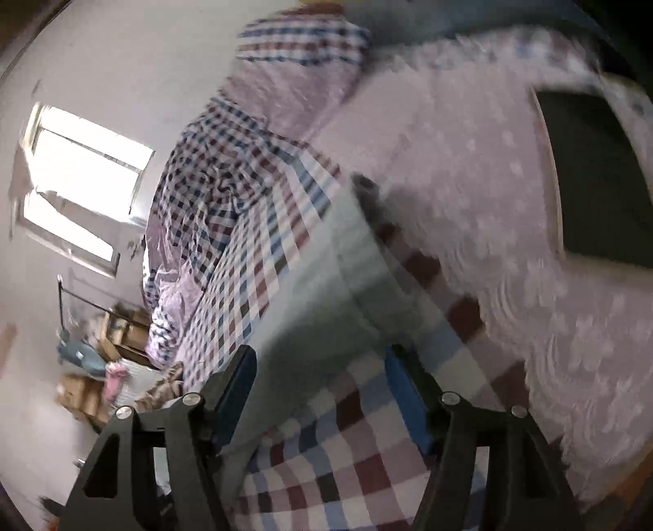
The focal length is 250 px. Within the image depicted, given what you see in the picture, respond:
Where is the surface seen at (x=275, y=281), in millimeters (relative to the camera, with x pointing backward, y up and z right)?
(-348, 3, -64)

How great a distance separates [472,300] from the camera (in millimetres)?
117

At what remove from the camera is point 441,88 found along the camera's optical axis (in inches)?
8.41

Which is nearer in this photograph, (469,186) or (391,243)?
(469,186)

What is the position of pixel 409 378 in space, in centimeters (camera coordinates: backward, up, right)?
(-8.7, -3.6, 3.3)

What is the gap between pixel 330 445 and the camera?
0.151 m

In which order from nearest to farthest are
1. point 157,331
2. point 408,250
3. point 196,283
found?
point 408,250
point 196,283
point 157,331

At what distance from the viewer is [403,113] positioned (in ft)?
0.860

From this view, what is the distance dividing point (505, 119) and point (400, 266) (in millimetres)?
154

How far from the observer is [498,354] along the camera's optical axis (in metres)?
0.095

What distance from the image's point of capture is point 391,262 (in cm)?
17.3

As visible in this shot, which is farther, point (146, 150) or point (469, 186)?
point (146, 150)

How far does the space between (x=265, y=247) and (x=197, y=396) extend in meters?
0.366

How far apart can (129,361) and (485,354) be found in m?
1.812

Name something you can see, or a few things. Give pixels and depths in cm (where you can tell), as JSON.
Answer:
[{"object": "bright window", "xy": [82, 179]}, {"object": "checked sheet", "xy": [260, 253], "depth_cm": 42.3}]

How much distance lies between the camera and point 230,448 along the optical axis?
221 millimetres

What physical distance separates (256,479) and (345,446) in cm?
13.9

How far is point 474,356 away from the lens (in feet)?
0.345
